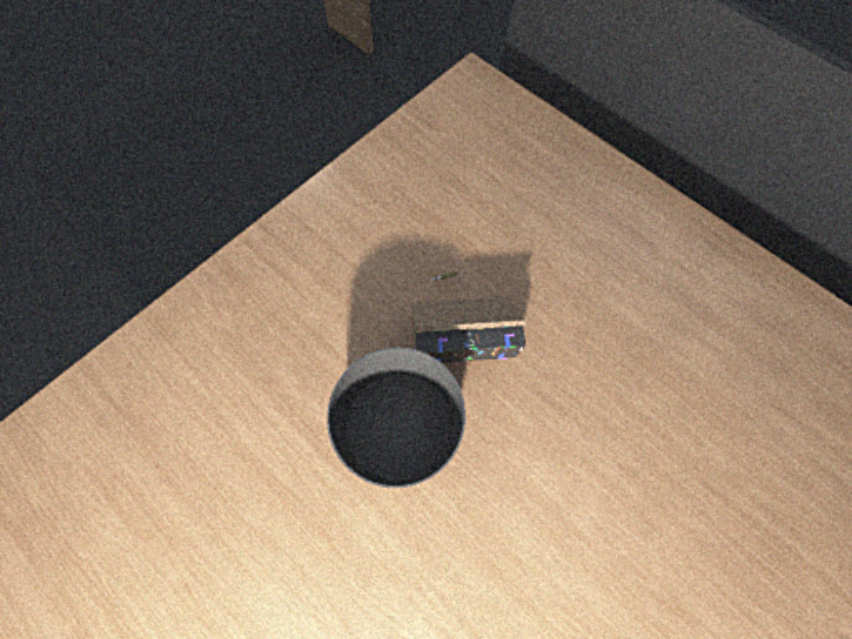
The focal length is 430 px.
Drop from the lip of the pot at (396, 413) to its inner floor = 9.8 centimetres
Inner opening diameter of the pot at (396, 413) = 14.2 centimetres
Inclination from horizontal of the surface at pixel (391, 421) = 0 degrees
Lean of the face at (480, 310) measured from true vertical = 43 degrees
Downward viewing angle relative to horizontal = 69 degrees
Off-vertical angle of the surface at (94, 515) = 90 degrees
